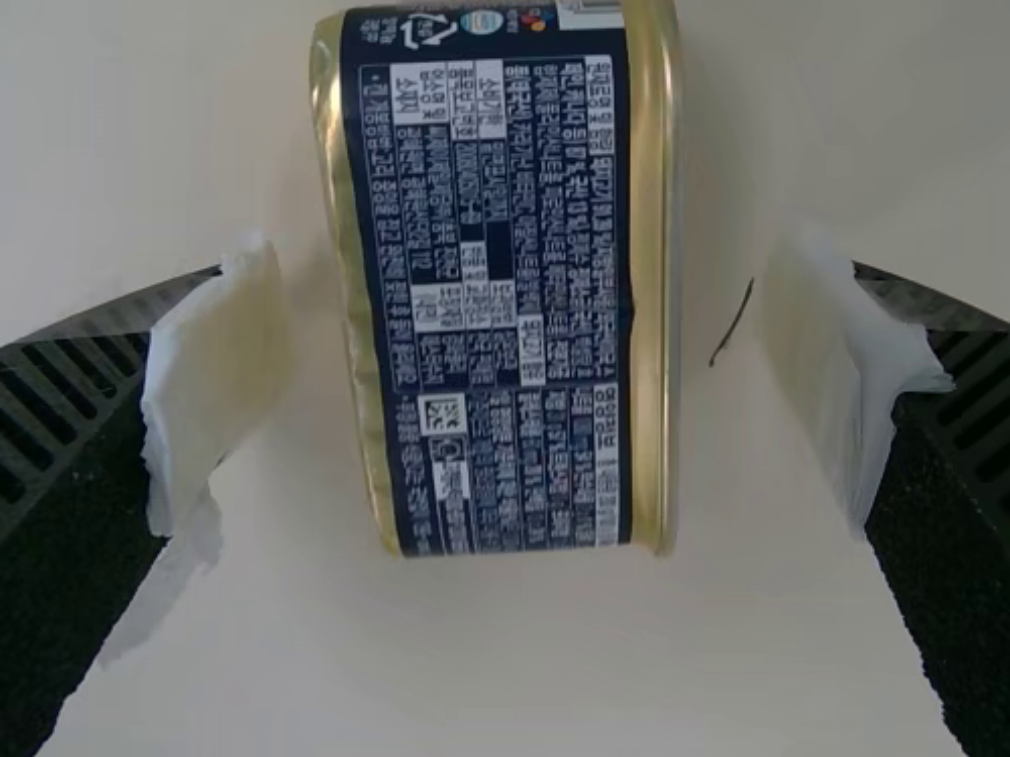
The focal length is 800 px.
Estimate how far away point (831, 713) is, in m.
0.223
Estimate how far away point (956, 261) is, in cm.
18.0
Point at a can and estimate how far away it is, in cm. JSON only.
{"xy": [499, 136], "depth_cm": 10.5}
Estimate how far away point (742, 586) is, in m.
0.202
